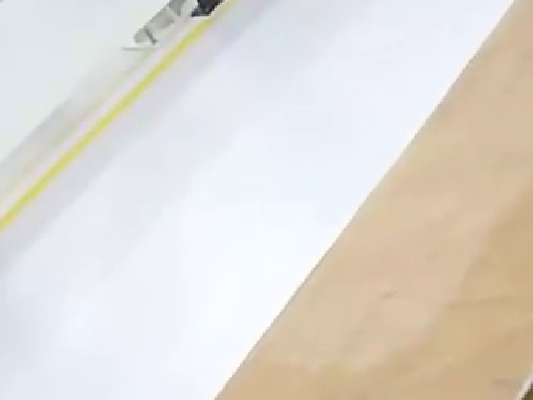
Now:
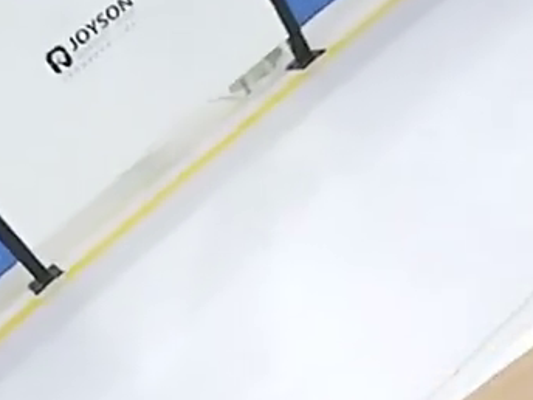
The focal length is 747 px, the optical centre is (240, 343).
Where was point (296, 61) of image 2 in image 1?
[200, 6]
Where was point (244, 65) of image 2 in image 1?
[146, 14]
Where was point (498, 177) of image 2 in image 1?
[400, 112]
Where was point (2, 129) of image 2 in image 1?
out of view
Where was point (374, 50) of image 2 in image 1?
out of view
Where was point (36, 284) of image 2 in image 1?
out of view
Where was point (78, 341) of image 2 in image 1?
out of view
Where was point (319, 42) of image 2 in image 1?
out of view
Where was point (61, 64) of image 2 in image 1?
out of view
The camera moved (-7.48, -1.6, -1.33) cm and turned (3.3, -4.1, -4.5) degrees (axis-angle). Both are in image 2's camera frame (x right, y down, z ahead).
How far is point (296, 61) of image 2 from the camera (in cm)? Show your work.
Same point in image 1: (200, 6)
Lens distortion: small
With the camera's turn undone = (200, 6) rotated by (-3.3, 4.1, 4.5) degrees = (278, 57)
Parallax in x = 278 - 296 = -18 px
Pixels from centre = 278 - 240 = 38 px
Depth = (focal length * move right - pixels from centre * move ahead) / parallax = (747 * (-7.48) - 38 * (-1.33)) / (-18) = (-5587.56 - (-50.54)) / (-18) = -5537.02 / (-18) = 307.6 cm
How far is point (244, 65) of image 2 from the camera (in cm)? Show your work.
Same point in image 1: (146, 14)
Lens distortion: small
With the camera's turn undone = (146, 14) rotated by (-3.3, 4.1, 4.5) degrees = (225, 62)
Parallax in x = 225 - 244 = -19 px
Pixels from centre = 225 - 240 = -15 px
Depth = (focal length * move right - pixels from centre * move ahead) / parallax = (747 * (-7.48) - (-15) * (-1.33)) / (-19) = (-5587.56 - 19.95) / (-19) = -5607.51 / (-19) = 295.1 cm
